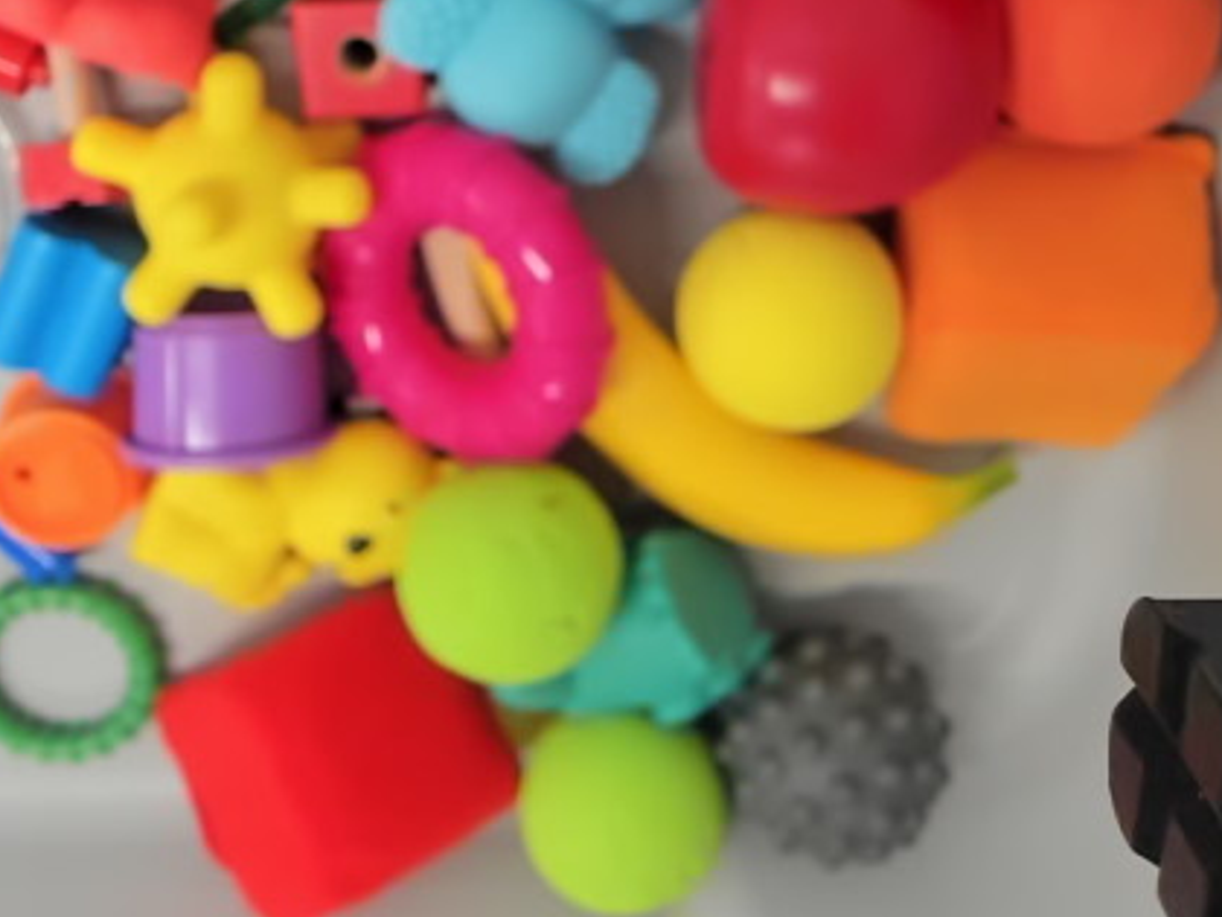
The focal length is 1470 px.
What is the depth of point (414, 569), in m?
0.393
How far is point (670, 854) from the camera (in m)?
0.421
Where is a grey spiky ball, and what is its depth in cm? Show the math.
Pixel: (833, 746)
Opposite edges: (763, 837), (913, 659)
Span in pixels = √((913 - 763)² + (837 - 659)²) = 233 px
Real span ≈ 6.6 cm
Distance = focal length × real span / span in pixels = 1470 × 6.6 / 233 = 41.6 cm
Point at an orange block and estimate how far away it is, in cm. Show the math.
Pixel: (1060, 286)
Opposite edges: (906, 291), (1217, 291)
Span in pixels = 1217 - 906 = 311 px
Real span ≈ 8.2 cm
Distance = focal length × real span / span in pixels = 1470 × 8.2 / 311 = 38.8 cm
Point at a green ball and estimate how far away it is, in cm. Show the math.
Pixel: (624, 810)
Opposite edges: (519, 815), (723, 815)
Span in pixels = 723 - 519 = 204 px
Real span ≈ 5.9 cm
Distance = focal length × real span / span in pixels = 1470 × 5.9 / 204 = 42.5 cm
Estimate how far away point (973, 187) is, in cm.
38.8
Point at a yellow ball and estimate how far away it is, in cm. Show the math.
Pixel: (789, 321)
Opposite edges: (676, 323), (900, 323)
Span in pixels = 900 - 676 = 224 px
Real span ≈ 5.9 cm
Distance = focal length × real span / span in pixels = 1470 × 5.9 / 224 = 38.7 cm
